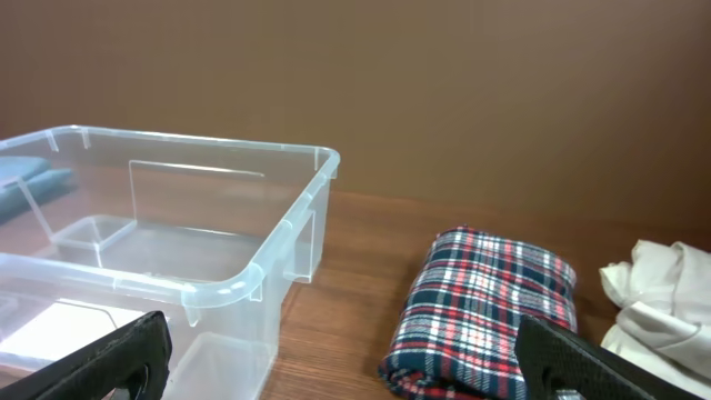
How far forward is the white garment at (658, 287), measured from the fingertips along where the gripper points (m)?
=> 0.201
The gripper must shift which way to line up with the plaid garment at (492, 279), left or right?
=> right
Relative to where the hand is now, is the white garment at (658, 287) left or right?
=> right
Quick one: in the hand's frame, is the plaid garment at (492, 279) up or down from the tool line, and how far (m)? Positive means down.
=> 0.142
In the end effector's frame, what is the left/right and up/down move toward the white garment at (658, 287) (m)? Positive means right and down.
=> 0.287, 0.144
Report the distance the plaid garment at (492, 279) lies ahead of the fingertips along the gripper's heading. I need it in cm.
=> 21.0
